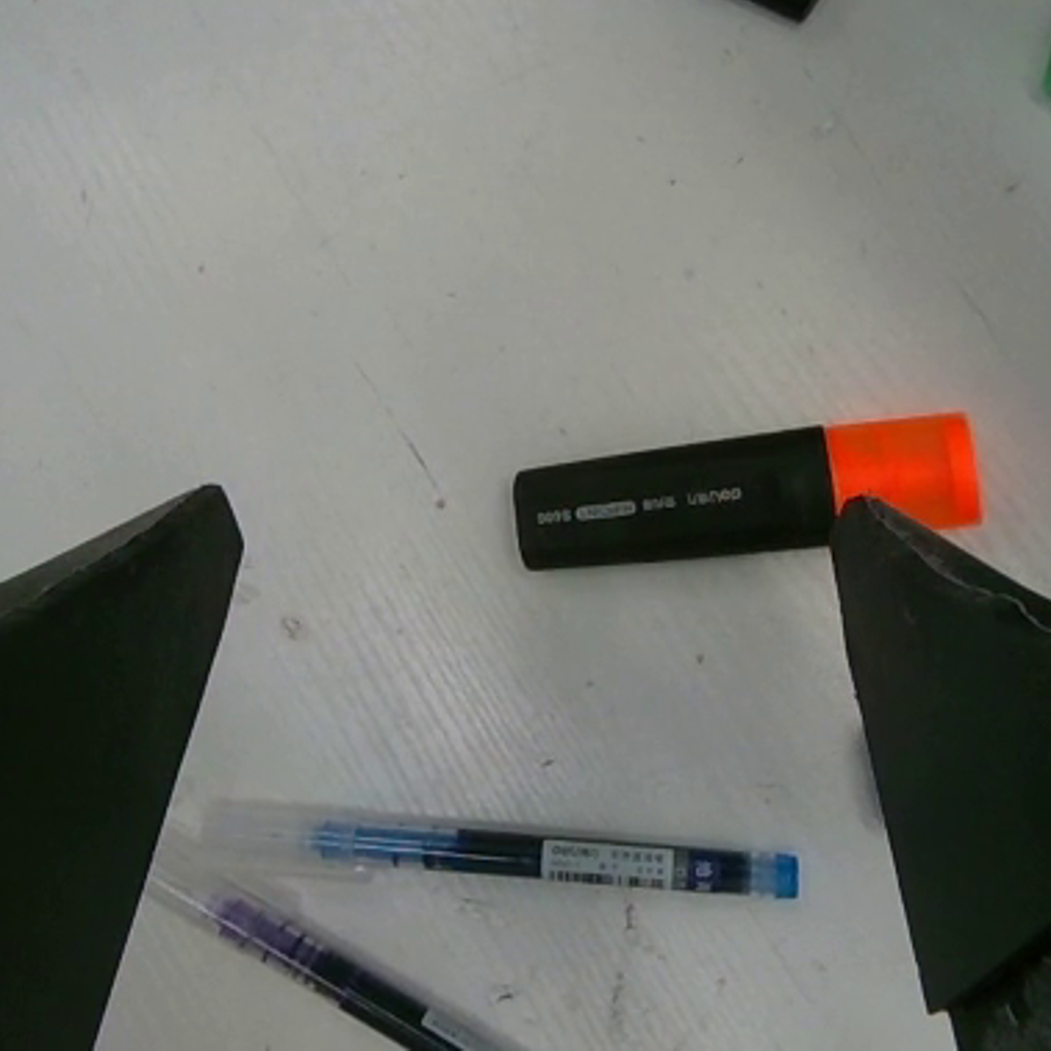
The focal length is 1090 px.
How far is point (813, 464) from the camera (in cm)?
24.4
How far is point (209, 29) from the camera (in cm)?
29.4
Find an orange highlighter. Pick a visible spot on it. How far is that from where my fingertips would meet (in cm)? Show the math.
Where the fingertips would meet: at (531, 522), depth ≈ 14.9 cm
Orange highlighter: at (747, 494), depth ≈ 24.5 cm
Ahead = object depth − fingertip depth = 24.5 − 14.9 = 9.6 cm
Right of the fingertips ≈ 4.4 cm
Down from the fingertips ≈ 0.4 cm
Distance = √(ahead² + right² + down²) = √(9.6² + 4.4² + 0.4²) = 10.6 cm
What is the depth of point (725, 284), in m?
0.27
